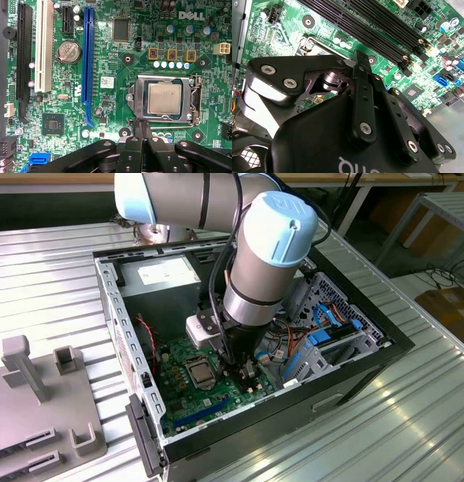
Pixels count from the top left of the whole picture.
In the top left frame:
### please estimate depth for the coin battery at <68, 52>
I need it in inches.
6.2 inches

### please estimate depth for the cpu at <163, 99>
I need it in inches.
6.4 inches

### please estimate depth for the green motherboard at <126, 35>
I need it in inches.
6.4 inches

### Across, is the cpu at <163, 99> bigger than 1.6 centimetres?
Yes

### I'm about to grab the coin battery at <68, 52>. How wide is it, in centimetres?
2.3 centimetres

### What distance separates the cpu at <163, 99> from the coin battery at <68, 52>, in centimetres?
10.3 centimetres

